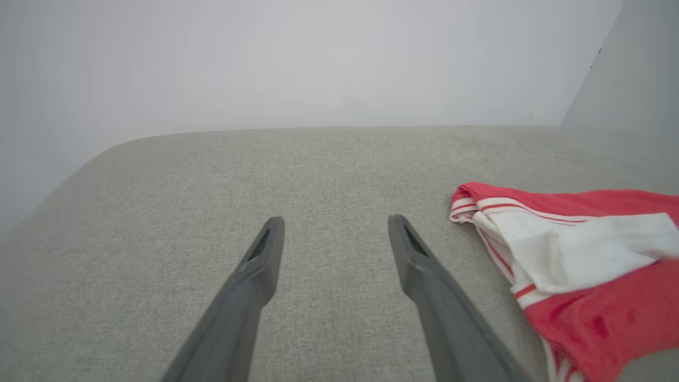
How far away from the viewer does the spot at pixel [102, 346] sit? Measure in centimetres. 16 cm
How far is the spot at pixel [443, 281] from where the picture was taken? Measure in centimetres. 7 cm
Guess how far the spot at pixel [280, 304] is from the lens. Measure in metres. 0.18 m
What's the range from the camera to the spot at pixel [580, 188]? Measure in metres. 0.29 m
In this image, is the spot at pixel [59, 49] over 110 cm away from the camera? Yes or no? No
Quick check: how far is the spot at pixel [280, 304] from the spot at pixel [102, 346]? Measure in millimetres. 117 mm
